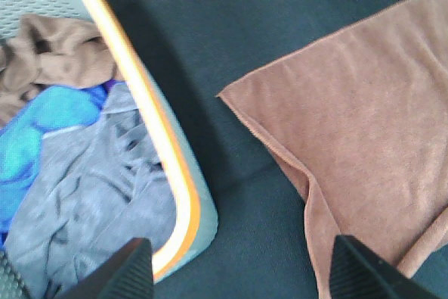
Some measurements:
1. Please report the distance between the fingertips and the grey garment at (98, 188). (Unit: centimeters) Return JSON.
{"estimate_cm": 31.4}
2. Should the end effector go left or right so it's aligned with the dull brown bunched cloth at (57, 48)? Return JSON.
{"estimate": "left"}
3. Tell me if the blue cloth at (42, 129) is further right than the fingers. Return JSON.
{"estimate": false}
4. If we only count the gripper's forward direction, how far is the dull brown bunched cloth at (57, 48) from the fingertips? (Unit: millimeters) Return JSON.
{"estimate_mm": 377}
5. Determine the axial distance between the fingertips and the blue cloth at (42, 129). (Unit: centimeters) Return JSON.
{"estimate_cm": 32.1}
